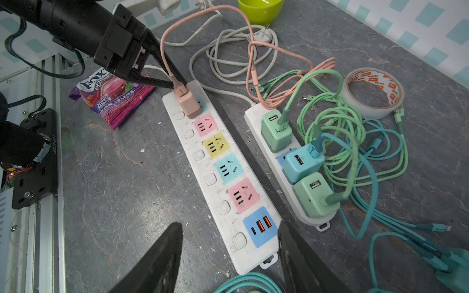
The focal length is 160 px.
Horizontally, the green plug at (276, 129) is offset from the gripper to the right.
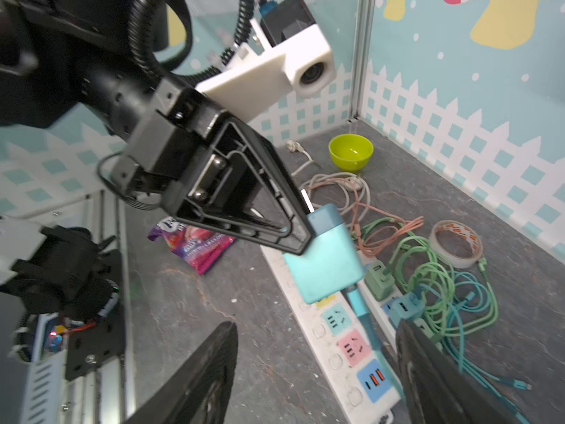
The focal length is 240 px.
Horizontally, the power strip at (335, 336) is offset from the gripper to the right.
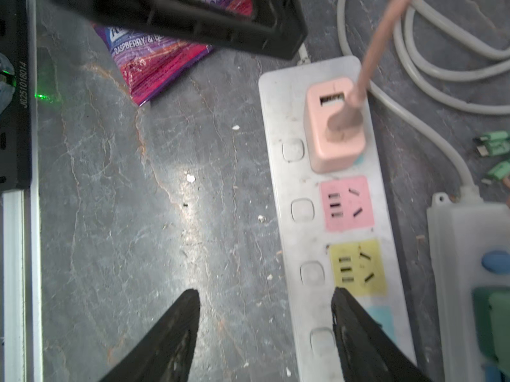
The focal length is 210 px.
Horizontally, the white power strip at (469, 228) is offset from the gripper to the right.
